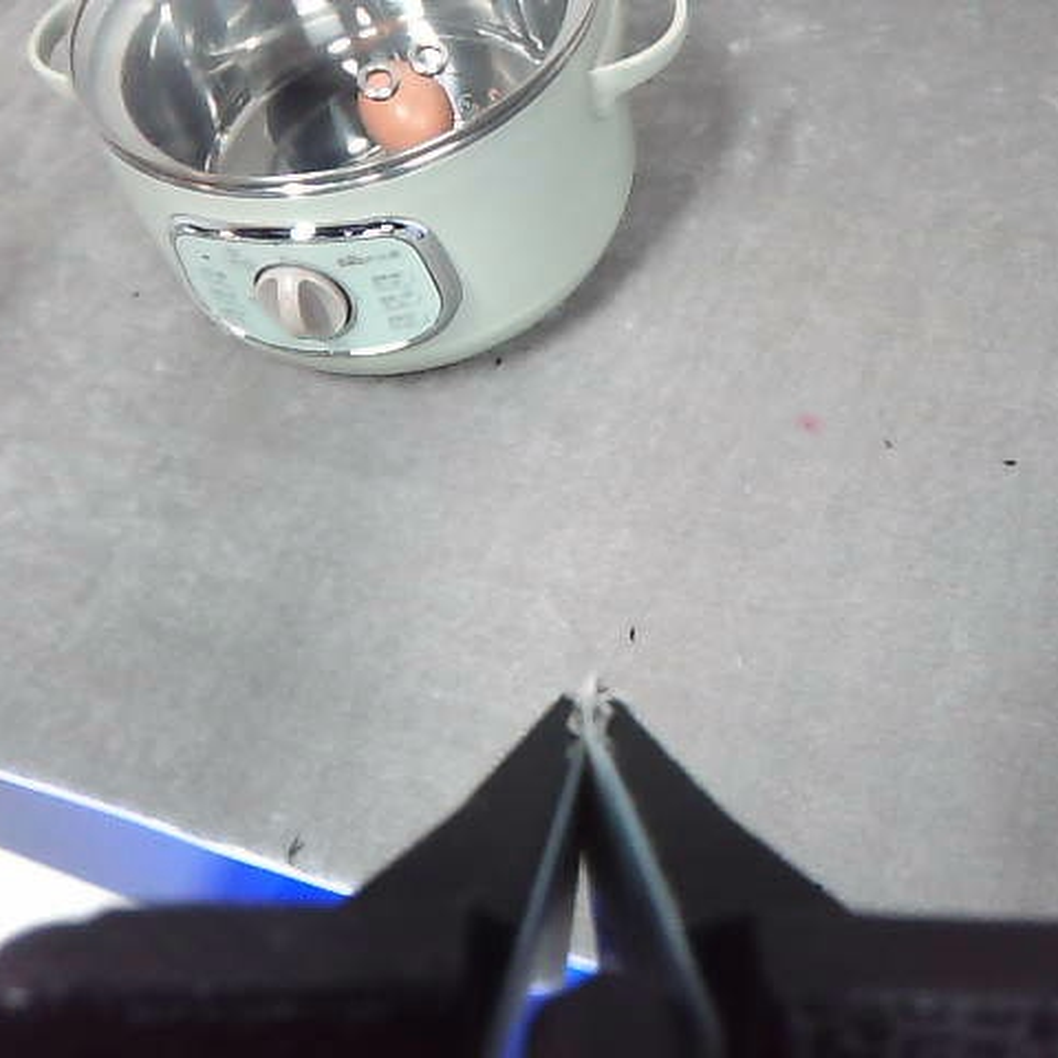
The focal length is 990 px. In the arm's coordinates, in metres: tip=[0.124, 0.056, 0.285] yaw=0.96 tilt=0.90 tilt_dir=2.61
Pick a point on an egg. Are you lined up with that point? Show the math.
Egg: at (411, 115)
Going straight down, the gripper lands at: (669, 991)
Offset right in the picture ≈ -0.110 m
Offset up in the picture ≈ 0.379 m
Picture right, in the arm's axes = (cos(yaw), sin(yaw)) = (cos(0.96), sin(0.96)) = (0.574, 0.819)
Picture up, in the arm's axes = (-sin(yaw), cos(yaw)) = (-0.819, 0.574)
Move = offset right * picture right + offset up * picture up = -0.110 * (0.574, 0.819) + 0.379 * (-0.819, 0.574) = (-0.374, 0.127) m
New position = tip + move = (0.124, 0.056) + (-0.374, 0.127) = (-0.250, 0.183) m
Distance to move = sqrt((-0.374)^2 + 0.127^2) = 0.395 m
Lined up (within 0.02 m)? 0.395 >= 0.02, so no
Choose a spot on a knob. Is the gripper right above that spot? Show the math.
Knob: at (303, 298)
Going straight down, the gripper lands at: (669, 991)
Offset right in the picture ≈ -0.139 m
Offset up in the picture ≈ 0.248 m
Picture right, in the arm's axes = (cos(yaw), sin(yaw)) = (cos(0.96), sin(0.96)) = (0.574, 0.819)
Picture up, in the arm's axes = (-sin(yaw), cos(yaw)) = (-0.819, 0.574)
Move = offset right * picture right + offset up * picture up = -0.139 * (0.574, 0.819) + 0.248 * (-0.819, 0.574) = (-0.283, 0.029) m
New position = tip + move = (0.124, 0.056) + (-0.283, 0.029) = (-0.159, 0.085) m
Distance to move = sqrt((-0.283)^2 + 0.029^2) = 0.284 m
Lined up (within 0.02 m)? 0.284 >= 0.02, so no
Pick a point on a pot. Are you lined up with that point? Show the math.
Pot: at (375, 186)
Going straight down, the gripper lands at: (669, 991)
Offset right in the picture ≈ -0.098 m
Offset up in the picture ≈ 0.264 m
Picture right, in the arm's axes = (cos(yaw), sin(yaw)) = (cos(0.96), sin(0.96)) = (0.574, 0.819)
Picture up, in the arm's axes = (-sin(yaw), cos(yaw)) = (-0.819, 0.574)
Move = offset right * picture right + offset up * picture up = -0.098 * (0.574, 0.819) + 0.264 * (-0.819, 0.574) = (-0.272, 0.071) m
New position = tip + move = (0.124, 0.056) + (-0.272, 0.071) = (-0.148, 0.127) m
Distance to move = sqrt((-0.272)^2 + 0.071^2) = 0.281 m
Lined up (within 0.02 m)? 0.281 >= 0.02, so no
